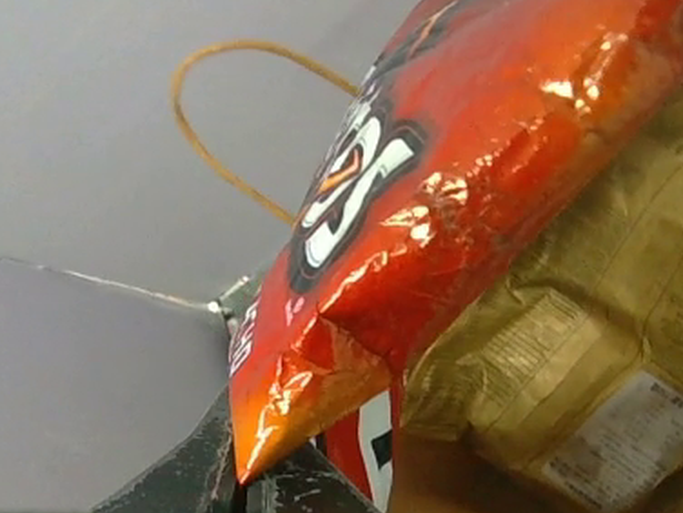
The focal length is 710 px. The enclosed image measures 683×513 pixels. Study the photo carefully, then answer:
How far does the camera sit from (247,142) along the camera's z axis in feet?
1.860

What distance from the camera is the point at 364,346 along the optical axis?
3.56 inches

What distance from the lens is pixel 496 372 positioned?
1.462ft

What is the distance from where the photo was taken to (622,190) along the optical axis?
1.430ft

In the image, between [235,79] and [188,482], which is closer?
[188,482]

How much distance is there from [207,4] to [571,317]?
29.2 centimetres

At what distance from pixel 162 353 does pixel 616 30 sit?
61.8 centimetres

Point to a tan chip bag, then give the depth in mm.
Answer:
(618,324), 433 mm

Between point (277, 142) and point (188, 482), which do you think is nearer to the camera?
point (188, 482)

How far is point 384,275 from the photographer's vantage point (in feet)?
0.282

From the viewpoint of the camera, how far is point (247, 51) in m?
0.492

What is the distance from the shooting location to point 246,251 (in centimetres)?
69.8

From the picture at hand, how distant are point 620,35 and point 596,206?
1.236ft

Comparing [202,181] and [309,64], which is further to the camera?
[202,181]

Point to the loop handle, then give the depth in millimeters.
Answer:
(238, 122), 544 millimeters

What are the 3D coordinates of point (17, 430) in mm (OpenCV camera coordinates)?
(-230, 123, 481)

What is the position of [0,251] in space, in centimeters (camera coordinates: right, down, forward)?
(-27.6, -0.4, 55.8)

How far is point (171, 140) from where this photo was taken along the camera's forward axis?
53.3cm

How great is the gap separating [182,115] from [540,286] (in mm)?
273
